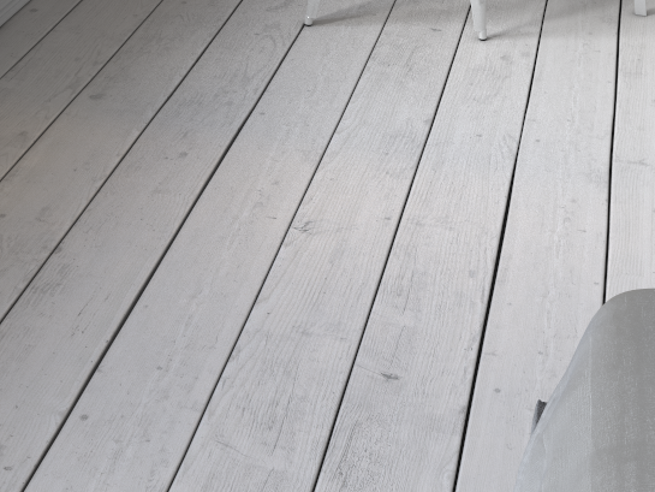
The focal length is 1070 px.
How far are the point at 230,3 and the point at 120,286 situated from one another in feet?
3.30

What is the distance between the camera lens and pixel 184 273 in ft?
5.54

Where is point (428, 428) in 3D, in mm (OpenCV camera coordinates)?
(135, 244, 1430)

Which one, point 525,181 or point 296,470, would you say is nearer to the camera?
point 296,470

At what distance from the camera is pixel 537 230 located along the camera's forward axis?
177 cm

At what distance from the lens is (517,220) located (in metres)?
1.79

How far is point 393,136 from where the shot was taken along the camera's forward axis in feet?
6.57

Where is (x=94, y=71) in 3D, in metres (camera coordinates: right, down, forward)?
(-0.47, -0.35, 2.20)

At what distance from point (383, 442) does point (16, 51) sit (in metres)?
1.30

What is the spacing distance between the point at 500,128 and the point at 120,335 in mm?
849

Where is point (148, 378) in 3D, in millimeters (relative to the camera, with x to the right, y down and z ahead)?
(-246, 182, 1513)

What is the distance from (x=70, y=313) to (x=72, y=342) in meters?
0.06

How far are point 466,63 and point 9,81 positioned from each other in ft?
3.05

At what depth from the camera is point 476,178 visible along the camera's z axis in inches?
74.5

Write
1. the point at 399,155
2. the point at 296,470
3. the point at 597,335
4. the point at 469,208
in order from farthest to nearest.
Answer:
the point at 399,155 > the point at 469,208 > the point at 296,470 > the point at 597,335

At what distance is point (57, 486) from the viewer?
4.49 ft

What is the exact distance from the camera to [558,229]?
1775 millimetres

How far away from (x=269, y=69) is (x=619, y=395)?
5.12ft

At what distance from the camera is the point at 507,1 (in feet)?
8.12

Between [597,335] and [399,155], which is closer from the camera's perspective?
[597,335]

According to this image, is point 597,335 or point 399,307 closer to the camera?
point 597,335

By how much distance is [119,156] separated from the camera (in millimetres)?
1948

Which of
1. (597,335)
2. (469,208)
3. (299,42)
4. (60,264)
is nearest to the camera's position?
(597,335)
